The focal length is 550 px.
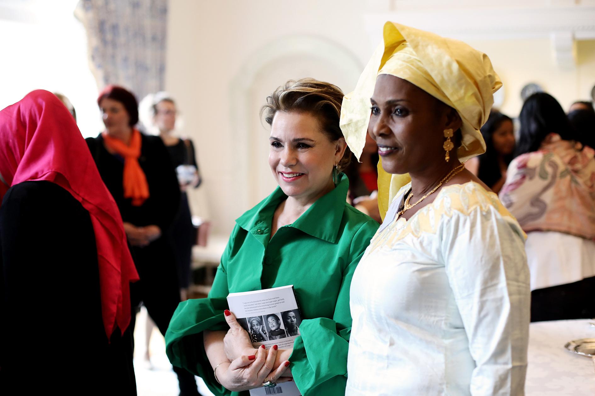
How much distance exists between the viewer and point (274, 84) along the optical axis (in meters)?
7.20

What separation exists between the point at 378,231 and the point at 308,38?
5797 millimetres

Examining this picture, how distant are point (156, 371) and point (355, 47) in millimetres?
4373

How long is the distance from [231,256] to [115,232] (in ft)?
1.49

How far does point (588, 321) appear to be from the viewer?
85.3 inches

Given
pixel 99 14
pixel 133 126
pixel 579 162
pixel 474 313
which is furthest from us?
pixel 99 14

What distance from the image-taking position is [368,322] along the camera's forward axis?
1165 millimetres

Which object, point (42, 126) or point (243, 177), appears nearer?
point (42, 126)

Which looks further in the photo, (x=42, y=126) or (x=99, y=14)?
(x=99, y=14)

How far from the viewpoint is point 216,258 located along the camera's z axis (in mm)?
6082

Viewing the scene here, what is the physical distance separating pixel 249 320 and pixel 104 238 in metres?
0.63

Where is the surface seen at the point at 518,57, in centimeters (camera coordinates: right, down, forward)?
(203, -129, 505)

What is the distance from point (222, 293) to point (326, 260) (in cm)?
38

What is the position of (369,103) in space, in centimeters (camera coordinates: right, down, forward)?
(16, -21, 121)

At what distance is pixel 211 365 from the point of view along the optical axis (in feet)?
5.21

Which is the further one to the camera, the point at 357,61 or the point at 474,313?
the point at 357,61

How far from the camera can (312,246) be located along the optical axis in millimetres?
1516

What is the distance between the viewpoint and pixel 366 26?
542 cm

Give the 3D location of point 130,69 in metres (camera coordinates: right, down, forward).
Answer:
(-1.84, -1.42, 6.09)

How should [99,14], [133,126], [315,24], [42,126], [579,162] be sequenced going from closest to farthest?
1. [42,126]
2. [579,162]
3. [133,126]
4. [99,14]
5. [315,24]

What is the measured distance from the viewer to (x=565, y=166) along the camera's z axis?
2.83m

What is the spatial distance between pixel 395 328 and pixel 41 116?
1320 mm

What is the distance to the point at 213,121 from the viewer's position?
732 centimetres
